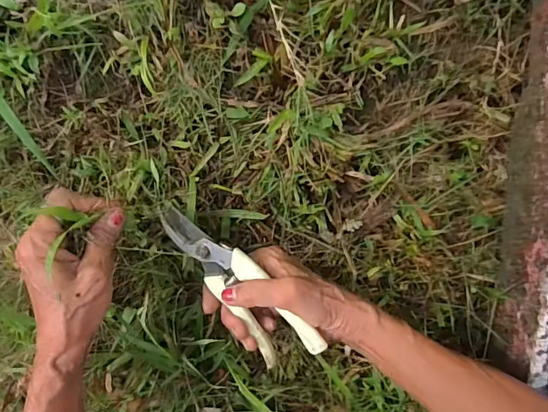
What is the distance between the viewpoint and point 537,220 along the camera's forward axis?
0.34 m

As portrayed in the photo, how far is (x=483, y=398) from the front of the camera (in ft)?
1.01

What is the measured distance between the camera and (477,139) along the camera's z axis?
37.7 centimetres

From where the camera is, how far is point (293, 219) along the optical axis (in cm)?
40.0

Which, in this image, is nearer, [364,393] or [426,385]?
[426,385]

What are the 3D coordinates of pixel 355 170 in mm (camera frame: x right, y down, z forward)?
(66, -27, 389)

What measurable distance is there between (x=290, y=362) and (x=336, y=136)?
0.22 meters

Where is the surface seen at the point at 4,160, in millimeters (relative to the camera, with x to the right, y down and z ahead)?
(-213, -35, 342)

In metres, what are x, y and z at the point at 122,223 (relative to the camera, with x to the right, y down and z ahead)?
(-0.112, 0.014, 0.320)

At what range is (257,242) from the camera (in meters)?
0.41

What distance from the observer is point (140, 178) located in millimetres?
368

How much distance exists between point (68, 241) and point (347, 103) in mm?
232

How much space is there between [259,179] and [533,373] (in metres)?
0.27

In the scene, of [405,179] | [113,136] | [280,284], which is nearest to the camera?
[280,284]

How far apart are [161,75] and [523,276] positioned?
0.32 m

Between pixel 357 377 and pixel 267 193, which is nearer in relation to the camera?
pixel 267 193

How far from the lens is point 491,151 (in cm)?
38.1

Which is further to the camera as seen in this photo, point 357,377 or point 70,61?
point 357,377

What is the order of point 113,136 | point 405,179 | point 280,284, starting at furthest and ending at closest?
point 405,179
point 113,136
point 280,284

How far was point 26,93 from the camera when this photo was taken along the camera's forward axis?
1.086 ft

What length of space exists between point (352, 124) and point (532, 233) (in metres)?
0.16

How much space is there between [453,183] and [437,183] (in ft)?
0.04

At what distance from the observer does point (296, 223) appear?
0.40 m
